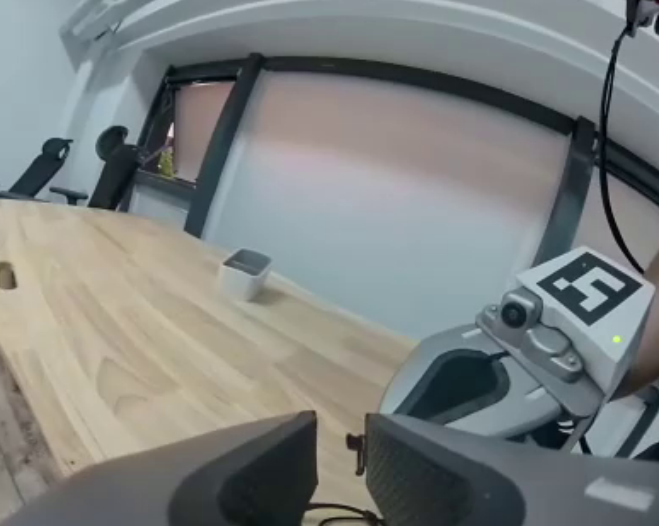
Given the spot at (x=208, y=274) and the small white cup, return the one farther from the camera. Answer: the spot at (x=208, y=274)
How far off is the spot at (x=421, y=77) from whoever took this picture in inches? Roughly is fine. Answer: about 41 inches
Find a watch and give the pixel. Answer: I can't answer that: there isn't a watch in the photo.
